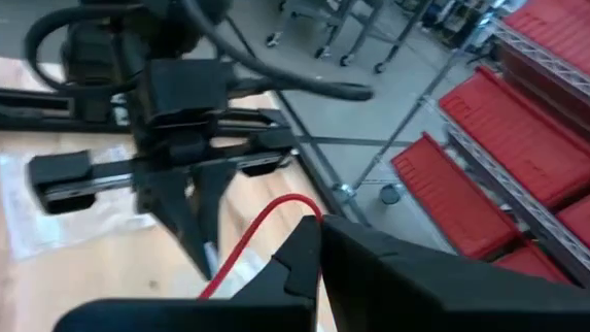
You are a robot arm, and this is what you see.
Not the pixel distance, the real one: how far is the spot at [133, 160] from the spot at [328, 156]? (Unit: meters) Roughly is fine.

The distance is about 1.94 metres.

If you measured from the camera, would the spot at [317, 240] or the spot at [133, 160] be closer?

It's the spot at [317, 240].

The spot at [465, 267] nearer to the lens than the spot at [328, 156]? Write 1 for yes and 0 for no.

1

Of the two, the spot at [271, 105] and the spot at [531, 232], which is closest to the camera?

The closer one is the spot at [271, 105].

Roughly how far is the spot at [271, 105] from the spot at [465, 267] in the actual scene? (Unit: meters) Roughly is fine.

They're about 0.74 metres apart.

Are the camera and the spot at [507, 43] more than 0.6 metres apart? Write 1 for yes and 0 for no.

1

